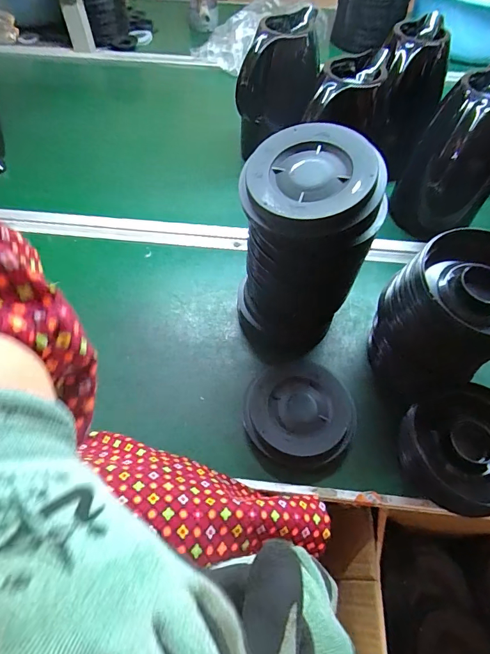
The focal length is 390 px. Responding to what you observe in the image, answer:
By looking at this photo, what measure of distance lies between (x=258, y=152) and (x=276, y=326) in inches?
7.85

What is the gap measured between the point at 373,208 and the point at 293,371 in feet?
0.68

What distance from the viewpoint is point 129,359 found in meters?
0.48

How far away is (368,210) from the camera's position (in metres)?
0.31

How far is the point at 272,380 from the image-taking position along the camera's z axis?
0.45 meters

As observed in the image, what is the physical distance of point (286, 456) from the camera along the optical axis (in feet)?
1.34

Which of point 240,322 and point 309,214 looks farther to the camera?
point 240,322

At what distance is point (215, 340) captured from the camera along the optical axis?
1.653 ft

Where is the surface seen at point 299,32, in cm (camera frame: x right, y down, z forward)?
(7.6, -41.4, 54.8)

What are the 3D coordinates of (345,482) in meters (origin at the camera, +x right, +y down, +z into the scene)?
(0.106, 0.164, 0.412)

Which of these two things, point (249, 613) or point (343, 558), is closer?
point (249, 613)

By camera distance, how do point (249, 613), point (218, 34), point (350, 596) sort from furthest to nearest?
point (218, 34) > point (350, 596) > point (249, 613)

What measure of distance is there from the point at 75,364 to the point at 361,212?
238mm

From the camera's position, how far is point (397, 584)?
0.53 m

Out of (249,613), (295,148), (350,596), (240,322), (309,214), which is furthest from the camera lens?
(240,322)

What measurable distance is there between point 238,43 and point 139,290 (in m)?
0.62

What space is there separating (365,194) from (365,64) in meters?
0.33

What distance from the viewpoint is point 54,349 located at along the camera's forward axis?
0.652ft

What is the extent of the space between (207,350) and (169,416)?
3.81 inches

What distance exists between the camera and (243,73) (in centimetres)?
55.0

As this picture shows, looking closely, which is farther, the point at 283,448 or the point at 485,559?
the point at 485,559

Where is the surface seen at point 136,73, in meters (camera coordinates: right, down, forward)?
(-0.238, -0.556, 0.858)

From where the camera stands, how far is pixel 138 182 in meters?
0.95
